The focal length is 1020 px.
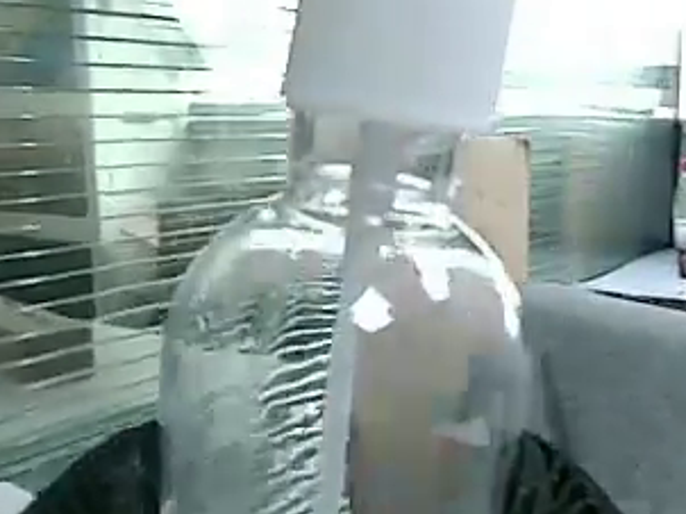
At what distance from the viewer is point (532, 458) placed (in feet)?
0.418

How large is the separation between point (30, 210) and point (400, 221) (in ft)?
2.709

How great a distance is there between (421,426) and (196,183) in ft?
3.095

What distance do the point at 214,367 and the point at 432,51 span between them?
44 mm

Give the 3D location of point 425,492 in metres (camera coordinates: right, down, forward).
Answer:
(0.010, 0.028, 0.120)

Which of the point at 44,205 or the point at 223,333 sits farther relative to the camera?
the point at 44,205

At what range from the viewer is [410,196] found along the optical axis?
0.396 ft

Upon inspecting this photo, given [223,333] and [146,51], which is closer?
[223,333]

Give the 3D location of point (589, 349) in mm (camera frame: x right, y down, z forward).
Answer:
(120, 45, 498)

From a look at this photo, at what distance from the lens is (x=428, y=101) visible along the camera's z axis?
117 mm

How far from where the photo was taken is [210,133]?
105.1 cm

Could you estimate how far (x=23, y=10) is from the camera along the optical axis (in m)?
0.878

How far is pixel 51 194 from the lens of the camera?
91.2 cm

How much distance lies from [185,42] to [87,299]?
27.1cm

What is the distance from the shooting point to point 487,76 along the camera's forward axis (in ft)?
0.390

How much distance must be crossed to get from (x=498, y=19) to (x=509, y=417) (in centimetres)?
4.6

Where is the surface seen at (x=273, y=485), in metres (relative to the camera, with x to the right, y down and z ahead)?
(-0.008, 0.027, 0.119)

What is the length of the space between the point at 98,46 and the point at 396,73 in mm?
873

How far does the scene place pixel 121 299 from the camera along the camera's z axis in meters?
0.982

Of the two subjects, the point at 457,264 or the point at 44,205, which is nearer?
the point at 457,264

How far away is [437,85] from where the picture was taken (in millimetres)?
117
